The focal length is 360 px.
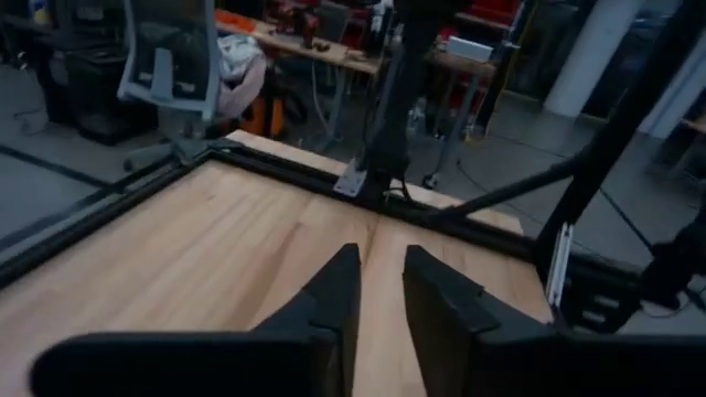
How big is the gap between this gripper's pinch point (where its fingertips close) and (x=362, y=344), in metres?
0.411

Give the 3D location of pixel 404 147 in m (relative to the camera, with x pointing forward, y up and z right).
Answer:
(0.694, 0.106, 0.094)

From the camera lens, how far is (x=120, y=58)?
210.3 cm

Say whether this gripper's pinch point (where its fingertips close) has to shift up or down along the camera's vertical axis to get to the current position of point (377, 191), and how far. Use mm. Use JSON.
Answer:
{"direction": "up", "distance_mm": 42}

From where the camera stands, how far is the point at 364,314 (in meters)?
0.526

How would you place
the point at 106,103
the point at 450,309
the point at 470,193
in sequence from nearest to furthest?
the point at 450,309, the point at 106,103, the point at 470,193

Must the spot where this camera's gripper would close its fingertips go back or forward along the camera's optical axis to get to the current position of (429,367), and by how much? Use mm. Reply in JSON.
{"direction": "back", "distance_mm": 25}

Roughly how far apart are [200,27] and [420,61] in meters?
1.529

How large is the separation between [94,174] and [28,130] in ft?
2.149

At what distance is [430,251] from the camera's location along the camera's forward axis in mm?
705

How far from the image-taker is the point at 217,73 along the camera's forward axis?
180.5 cm

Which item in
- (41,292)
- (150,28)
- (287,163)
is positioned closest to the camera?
(41,292)

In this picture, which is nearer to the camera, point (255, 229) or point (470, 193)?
point (255, 229)

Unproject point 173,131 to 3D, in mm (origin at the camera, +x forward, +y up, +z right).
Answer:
(2348, 465, -1204)

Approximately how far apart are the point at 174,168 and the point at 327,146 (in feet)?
7.345

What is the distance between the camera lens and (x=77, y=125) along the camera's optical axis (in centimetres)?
226.0

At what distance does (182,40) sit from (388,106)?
5.140ft

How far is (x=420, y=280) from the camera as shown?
0.286 feet

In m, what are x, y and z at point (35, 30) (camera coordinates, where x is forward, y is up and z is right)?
(2.281, 1.106, -2.061)

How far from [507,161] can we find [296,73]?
2.211 meters

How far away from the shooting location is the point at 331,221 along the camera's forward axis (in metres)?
0.713

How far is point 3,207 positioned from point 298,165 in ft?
5.436

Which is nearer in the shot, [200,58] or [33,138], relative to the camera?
[200,58]

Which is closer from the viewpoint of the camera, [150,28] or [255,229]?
[255,229]

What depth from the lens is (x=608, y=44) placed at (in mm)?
4410

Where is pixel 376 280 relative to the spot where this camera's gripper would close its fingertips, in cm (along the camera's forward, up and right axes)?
(48.6, -11.2, 2.4)

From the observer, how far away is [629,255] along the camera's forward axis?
8.384 feet
